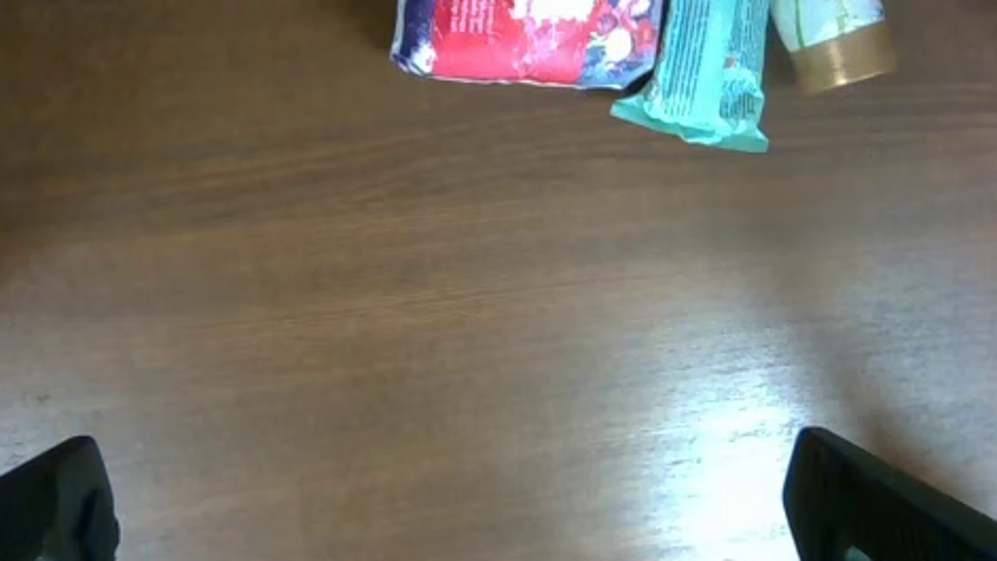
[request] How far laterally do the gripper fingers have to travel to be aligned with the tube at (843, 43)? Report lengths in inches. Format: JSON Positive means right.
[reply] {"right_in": 8.0}
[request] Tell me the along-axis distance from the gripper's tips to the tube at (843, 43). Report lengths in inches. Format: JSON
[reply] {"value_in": 11.5}
